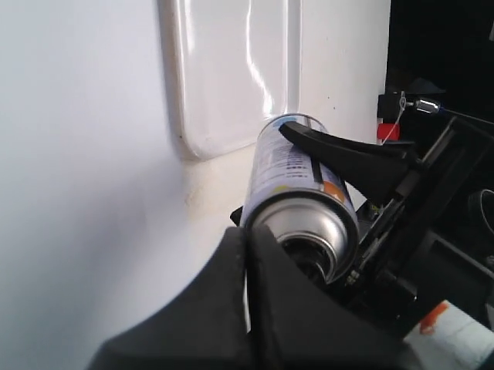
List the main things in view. Metal can, white tray, black gripper
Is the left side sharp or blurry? Blurry
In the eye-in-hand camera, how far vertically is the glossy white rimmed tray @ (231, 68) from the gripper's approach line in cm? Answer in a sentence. It's 3.5 cm up.
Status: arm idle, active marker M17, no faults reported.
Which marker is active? The active marker is M17.
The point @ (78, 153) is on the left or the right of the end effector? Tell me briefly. Should be left.
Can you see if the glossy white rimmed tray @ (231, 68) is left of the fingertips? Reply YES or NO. YES
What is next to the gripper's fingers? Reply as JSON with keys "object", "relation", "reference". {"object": "can", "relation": "next to", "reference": "gripper's fingers"}
